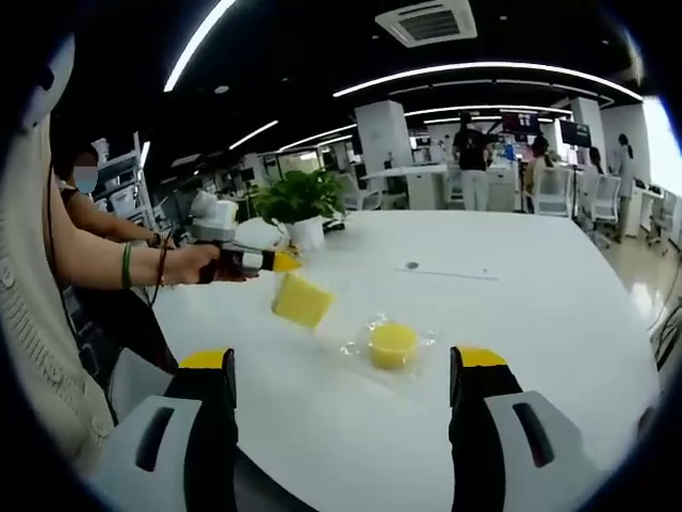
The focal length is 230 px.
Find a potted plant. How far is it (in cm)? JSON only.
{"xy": [296, 202], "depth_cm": 74.6}
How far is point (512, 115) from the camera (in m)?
2.003
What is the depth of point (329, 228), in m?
1.076
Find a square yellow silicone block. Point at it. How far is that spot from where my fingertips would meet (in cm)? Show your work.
Where the fingertips would meet: pixel (361, 344), depth: about 12.8 cm
Square yellow silicone block: pixel (302, 303), depth: about 36.5 cm
Forward = object depth - fingertip depth = 36.5 - 12.8 = 23.7 cm
Right of the fingertips: about -7.9 cm
Down from the fingertips: about 3.0 cm
Distance = sqrt(forward^2 + right^2 + down^2) = sqrt(23.7^2 + (-7.9)^2 + 3.0^2) = 25.2 cm
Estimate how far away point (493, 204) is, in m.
2.474
